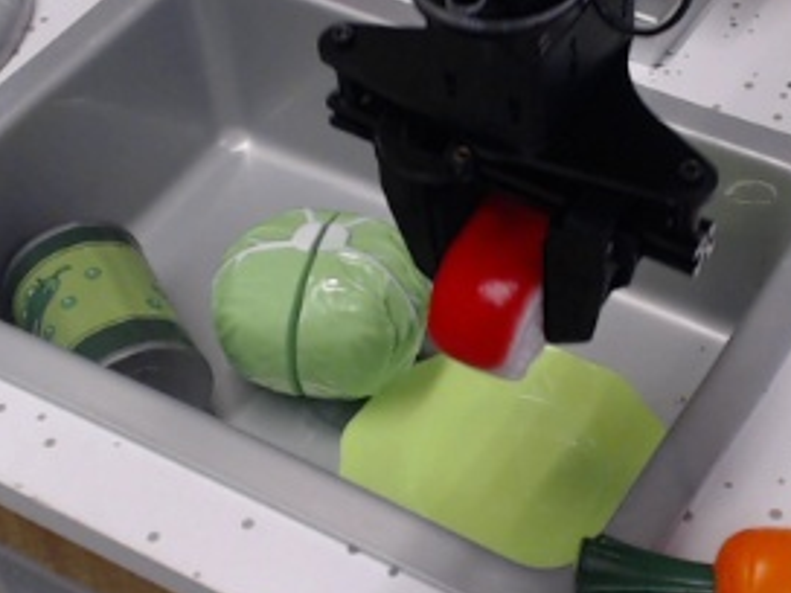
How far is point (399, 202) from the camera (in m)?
0.43
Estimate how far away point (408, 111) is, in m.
0.41
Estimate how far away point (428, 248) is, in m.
0.44
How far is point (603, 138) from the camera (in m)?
0.40
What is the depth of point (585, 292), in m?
0.42
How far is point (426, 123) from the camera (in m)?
0.42
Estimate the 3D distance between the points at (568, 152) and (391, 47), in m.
0.05
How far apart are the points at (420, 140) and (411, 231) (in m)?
0.03
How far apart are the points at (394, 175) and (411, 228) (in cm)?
1.9
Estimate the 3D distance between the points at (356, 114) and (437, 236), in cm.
3.8
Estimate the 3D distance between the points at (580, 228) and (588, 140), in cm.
2.0
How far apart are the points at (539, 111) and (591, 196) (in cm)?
3.0
